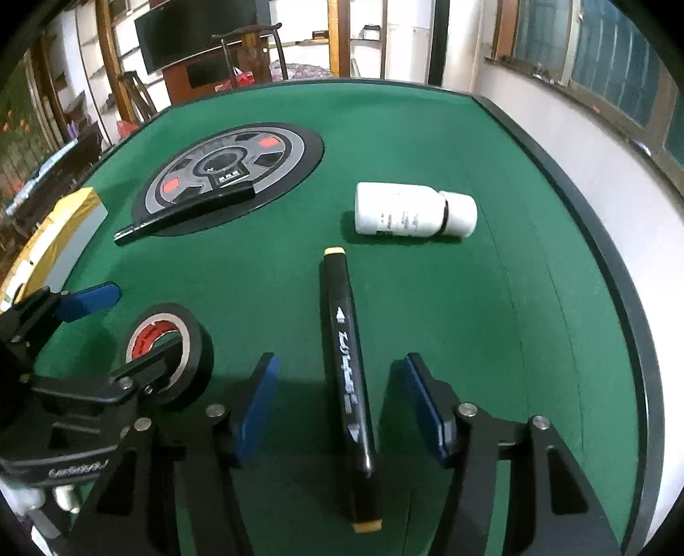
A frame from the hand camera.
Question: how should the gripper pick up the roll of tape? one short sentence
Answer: Grip it gently across its outer edges so it doesn't slip or roll away.

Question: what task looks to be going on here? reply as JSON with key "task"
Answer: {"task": "picking up an object from a green tabletop with a gripper"}

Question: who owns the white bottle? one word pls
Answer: Unknown

Question: How far from the camera would you say the black marker at (x=348, y=380) is? Roughly is fine. Tell me briefly.
Answer: 0.11 m, roughly.

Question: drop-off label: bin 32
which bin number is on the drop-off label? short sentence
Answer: The drop-off label says bin 32.

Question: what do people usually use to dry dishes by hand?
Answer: A dish towel

